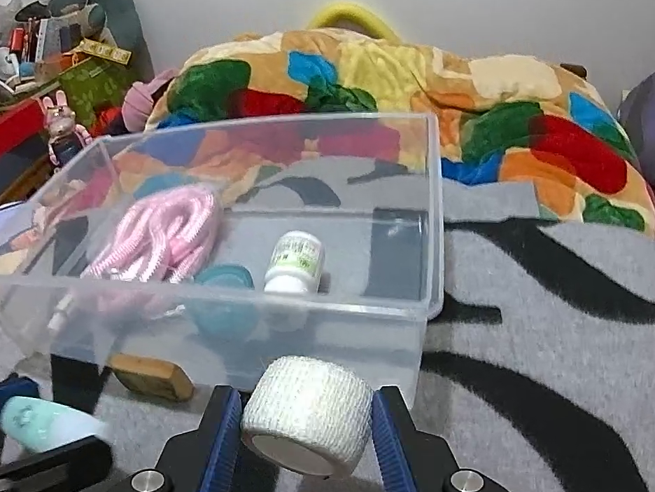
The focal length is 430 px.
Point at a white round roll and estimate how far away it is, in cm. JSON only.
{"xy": [304, 418], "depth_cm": 10.8}
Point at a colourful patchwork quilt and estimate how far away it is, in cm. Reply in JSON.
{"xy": [514, 118], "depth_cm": 58.3}
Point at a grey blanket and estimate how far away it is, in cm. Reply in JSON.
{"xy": [569, 377], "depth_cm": 17.6}
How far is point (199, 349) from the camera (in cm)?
18.6
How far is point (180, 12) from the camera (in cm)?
147.1
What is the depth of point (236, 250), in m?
0.29
